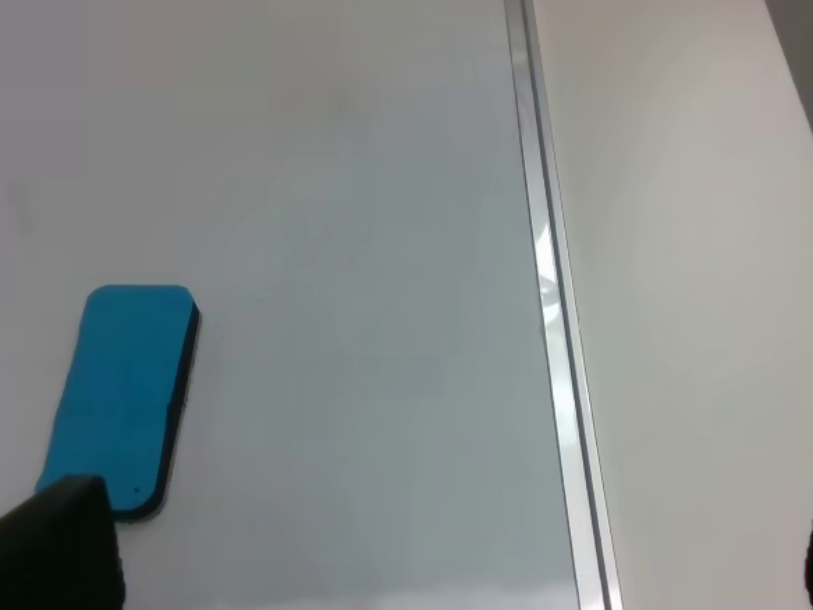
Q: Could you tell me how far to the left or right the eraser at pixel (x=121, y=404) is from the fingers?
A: 14.3 cm to the left
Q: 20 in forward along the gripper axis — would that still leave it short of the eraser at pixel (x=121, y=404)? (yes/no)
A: no
